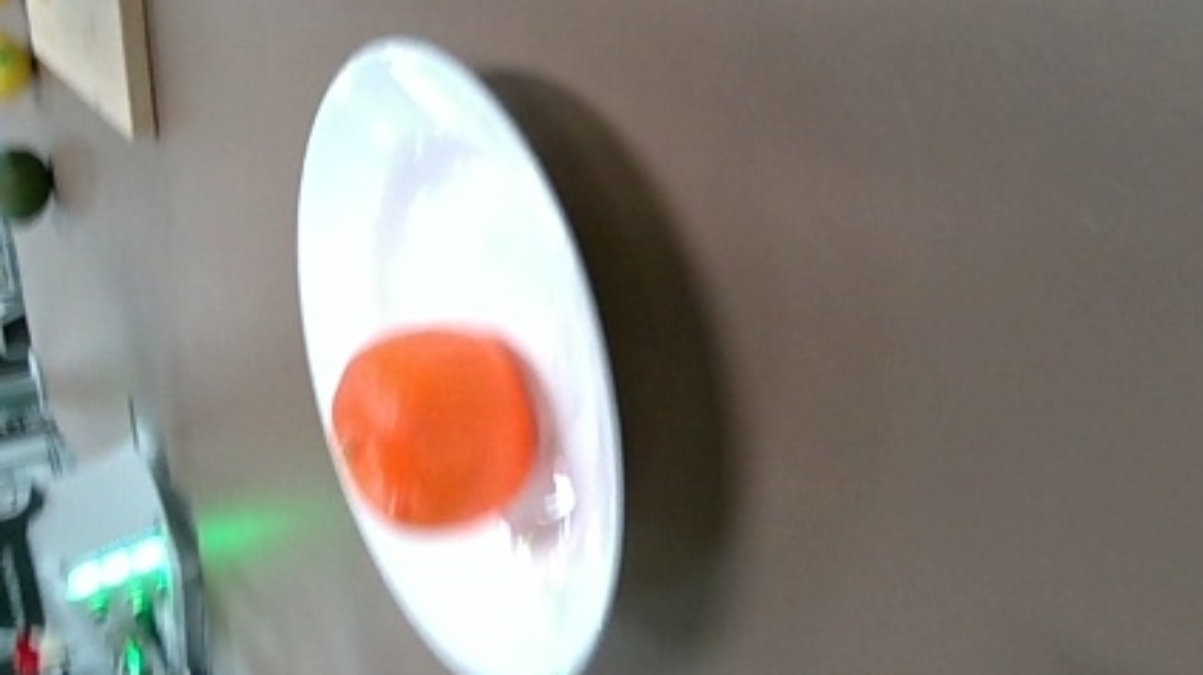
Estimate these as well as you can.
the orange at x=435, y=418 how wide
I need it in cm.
6.9 centimeters

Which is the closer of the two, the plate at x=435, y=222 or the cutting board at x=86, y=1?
The plate

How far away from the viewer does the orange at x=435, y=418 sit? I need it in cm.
36.3 centimeters

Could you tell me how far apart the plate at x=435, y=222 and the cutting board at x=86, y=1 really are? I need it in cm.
51.3 centimeters

